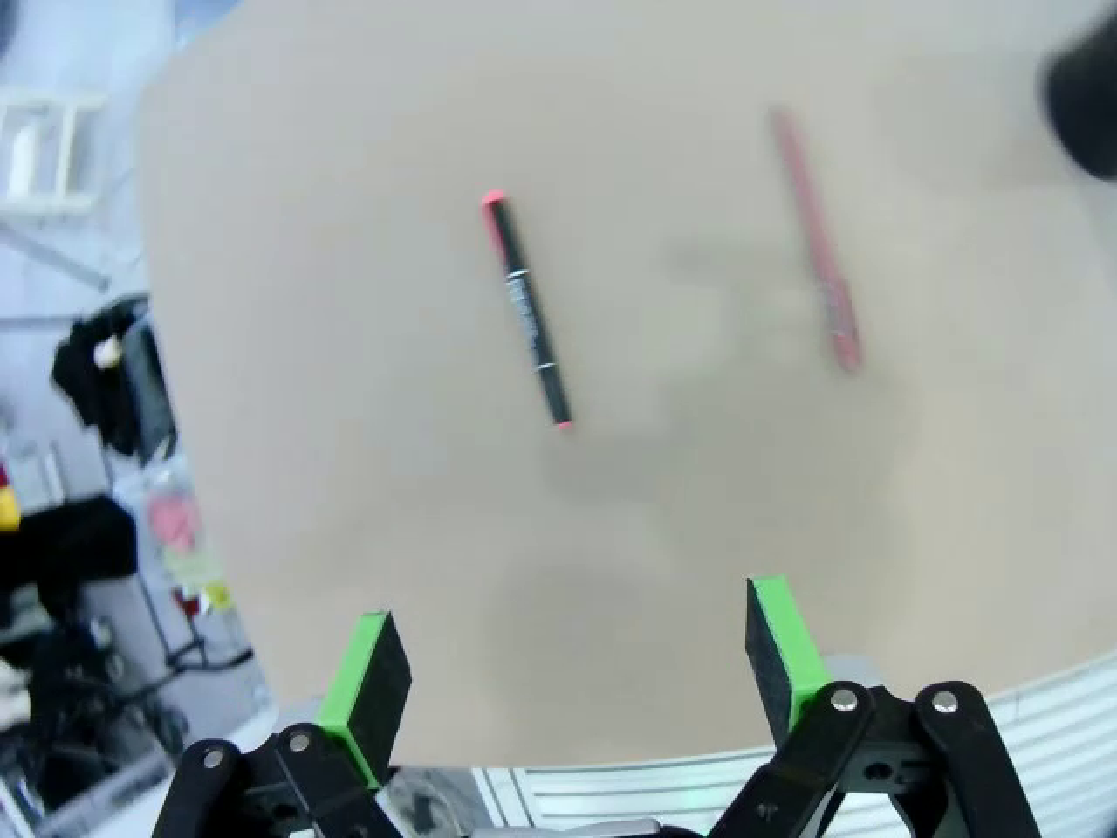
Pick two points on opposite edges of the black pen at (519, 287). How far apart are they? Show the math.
True span ≈ 13.6 cm
Endpoints: (490, 191), (562, 426)
Span in pixels = sqrt((562 - 490)^2 + (426 - 191)^2) = 246 px
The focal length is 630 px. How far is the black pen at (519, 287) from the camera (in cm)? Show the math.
Depth = focal length * true span / span in pixels = 630 * 13.6 / 246 = 34.8 cm
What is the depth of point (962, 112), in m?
0.26
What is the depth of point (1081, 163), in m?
0.24
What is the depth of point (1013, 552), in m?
0.29
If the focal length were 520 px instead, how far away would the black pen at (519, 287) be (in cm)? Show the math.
Depth = focal length * true span / span in pixels = 520 * 13.6 / 246 = 28.7 cm
